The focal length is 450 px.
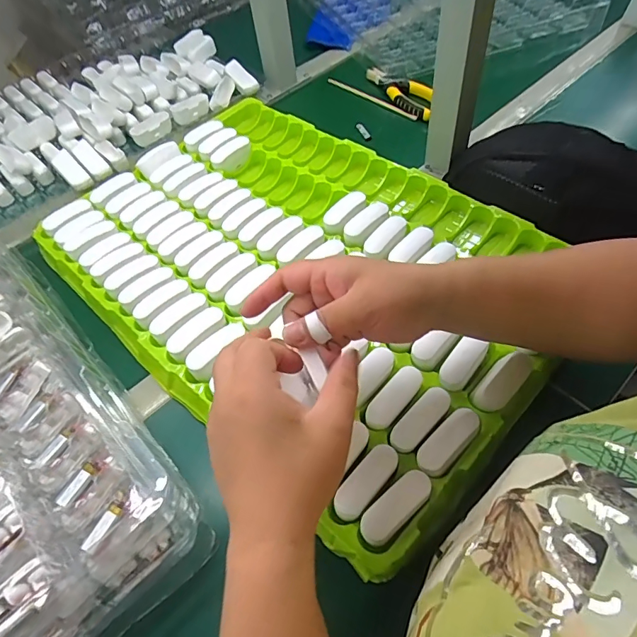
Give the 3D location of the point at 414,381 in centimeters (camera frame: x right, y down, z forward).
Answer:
(8.6, 5.7, 40.8)

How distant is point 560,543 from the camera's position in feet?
0.787

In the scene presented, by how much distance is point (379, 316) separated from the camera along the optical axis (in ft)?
0.996

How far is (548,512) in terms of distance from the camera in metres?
0.252

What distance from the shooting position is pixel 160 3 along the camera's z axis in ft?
3.547

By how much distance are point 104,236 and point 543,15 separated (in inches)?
31.97

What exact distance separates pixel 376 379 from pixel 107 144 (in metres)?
0.523

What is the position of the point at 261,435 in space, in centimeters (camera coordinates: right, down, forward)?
(-3.3, 6.7, 25.9)

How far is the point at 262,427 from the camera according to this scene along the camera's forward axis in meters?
0.260

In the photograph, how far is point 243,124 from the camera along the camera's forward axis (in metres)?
0.718

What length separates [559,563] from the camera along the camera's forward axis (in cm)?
23.6

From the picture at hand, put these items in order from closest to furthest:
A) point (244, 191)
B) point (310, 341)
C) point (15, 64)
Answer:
1. point (310, 341)
2. point (244, 191)
3. point (15, 64)

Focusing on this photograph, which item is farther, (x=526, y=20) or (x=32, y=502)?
(x=526, y=20)

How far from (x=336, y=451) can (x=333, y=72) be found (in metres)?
0.680

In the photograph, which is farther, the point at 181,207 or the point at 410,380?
the point at 181,207

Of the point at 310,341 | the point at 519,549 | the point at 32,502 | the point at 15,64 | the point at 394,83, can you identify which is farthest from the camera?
the point at 15,64

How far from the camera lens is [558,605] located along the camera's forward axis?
22.3cm

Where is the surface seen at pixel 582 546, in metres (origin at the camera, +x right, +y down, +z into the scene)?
(0.136, 0.117, 0.234)

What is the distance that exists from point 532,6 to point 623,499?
0.909 m

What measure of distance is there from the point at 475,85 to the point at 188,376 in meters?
0.456

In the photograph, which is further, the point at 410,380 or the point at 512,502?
the point at 410,380

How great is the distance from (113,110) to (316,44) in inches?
14.28

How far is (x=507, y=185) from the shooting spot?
0.516 metres
